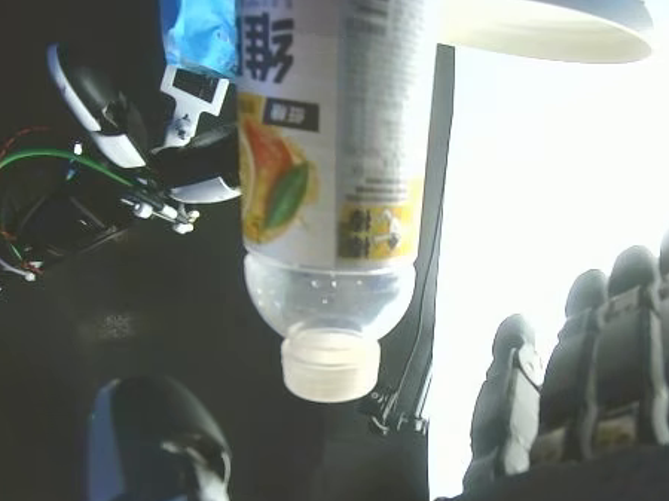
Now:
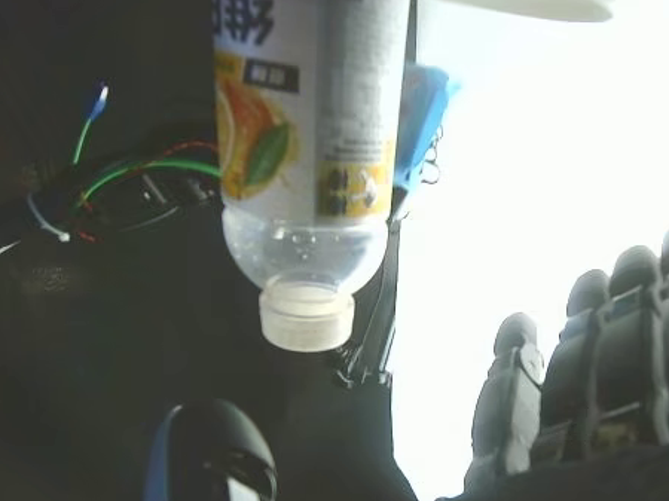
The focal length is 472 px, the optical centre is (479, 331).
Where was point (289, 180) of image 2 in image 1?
[308, 222]
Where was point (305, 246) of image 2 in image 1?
[326, 290]
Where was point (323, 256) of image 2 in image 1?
[345, 301]
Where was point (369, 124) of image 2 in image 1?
[393, 162]
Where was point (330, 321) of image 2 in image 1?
[355, 369]
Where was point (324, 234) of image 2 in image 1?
[346, 278]
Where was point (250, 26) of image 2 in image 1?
[270, 64]
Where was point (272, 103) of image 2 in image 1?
[292, 142]
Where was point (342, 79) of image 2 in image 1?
[364, 115]
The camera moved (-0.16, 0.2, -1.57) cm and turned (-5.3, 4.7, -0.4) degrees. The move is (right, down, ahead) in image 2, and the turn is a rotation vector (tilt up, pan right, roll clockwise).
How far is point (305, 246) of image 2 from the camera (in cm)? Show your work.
In image 1: (326, 290)
Lens distortion: small
Corrected for the turn = (326, 290) rotated by (5.3, -4.7, 0.4) degrees = (280, 242)
Disparity in x = 280 - 305 = -25 px
Pixels from centre = 280 - 479 = -199 px
Depth = (focal length * move right - pixels from centre * move ahead) / disparity = (472 * (-0.16) - (-199) * (-1.57)) / (-25) = (-75.52 - 312.43) / (-25) = -387.95 / (-25) = 15.5 cm
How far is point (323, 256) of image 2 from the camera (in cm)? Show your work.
In image 1: (345, 301)
Lens distortion: small
Corrected for the turn = (345, 301) rotated by (5.3, -4.7, 0.4) degrees = (301, 254)
Disparity in x = 301 - 323 = -22 px
Pixels from centre = 301 - 479 = -178 px
Depth = (focal length * move right - pixels from centre * move ahead) / disparity = (472 * (-0.16) - (-178) * (-1.57)) / (-22) = (-75.52 - 279.46) / (-22) = -354.98 / (-22) = 16.1 cm
